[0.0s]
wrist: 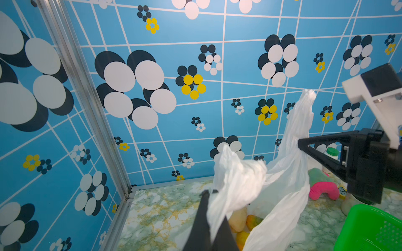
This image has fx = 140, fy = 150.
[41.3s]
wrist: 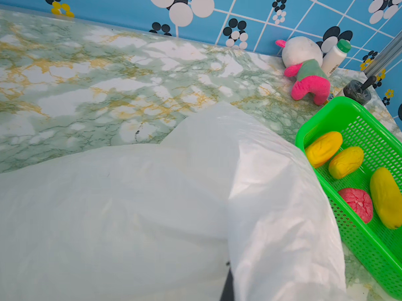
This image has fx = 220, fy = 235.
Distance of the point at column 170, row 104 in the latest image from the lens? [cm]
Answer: 45.0 cm
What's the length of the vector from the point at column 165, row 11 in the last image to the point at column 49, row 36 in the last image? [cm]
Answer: 23.0 cm
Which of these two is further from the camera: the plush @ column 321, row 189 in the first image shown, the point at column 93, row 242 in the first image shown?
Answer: The plush @ column 321, row 189 in the first image shown
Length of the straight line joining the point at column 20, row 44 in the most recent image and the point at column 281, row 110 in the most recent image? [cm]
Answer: 51.0 cm
